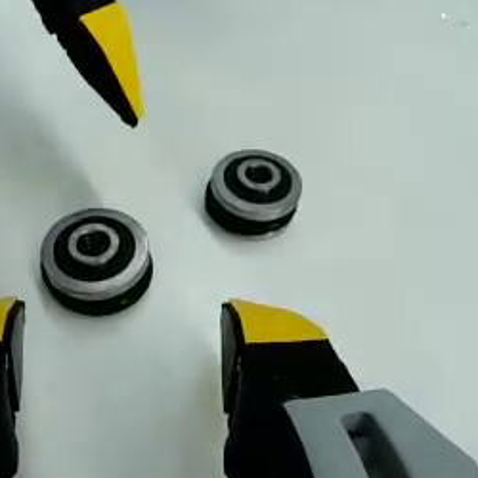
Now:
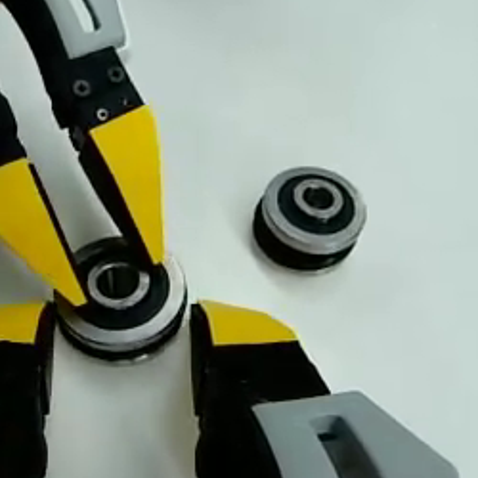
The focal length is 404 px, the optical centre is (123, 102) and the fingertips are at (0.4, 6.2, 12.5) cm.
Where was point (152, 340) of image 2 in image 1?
[118, 289]
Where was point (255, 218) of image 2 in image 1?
[206, 194]
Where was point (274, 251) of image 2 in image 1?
[222, 219]
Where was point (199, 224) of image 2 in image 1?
[160, 199]
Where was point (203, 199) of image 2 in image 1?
[162, 179]
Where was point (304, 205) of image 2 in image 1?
[247, 180]
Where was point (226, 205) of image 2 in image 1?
[182, 184]
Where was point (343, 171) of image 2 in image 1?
[285, 154]
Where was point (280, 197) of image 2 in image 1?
[225, 174]
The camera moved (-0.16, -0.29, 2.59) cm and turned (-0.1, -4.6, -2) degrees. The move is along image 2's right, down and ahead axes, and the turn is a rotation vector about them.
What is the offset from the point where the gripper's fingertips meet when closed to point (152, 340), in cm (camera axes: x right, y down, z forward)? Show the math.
Same point in image 1: (118, 289)
Lens distortion: too large to triangulate
Depth: about 10.6 cm
Right of the camera: about 0.9 cm
Down from the camera: about 7.1 cm
Offset = (right, down, depth) - fingertips = (0.9, 7.1, 10.6) - (0.4, 6.2, 12.5) = (0.5, 0.9, -1.9) cm
Would closing now pinch that exact spot? yes
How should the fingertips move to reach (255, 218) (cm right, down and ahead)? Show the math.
Same point in image 1: (206, 194)
Lens distortion: too large to triangulate
Depth: about 14.7 cm
Right of the camera: about 5.1 cm
Down from the camera: about 4.5 cm
Offset = (right, down, depth) - fingertips = (5.1, 4.5, 14.7) - (0.4, 6.2, 12.5) = (4.7, -1.7, 2.2) cm
Would closing now pinch that exact spot? no
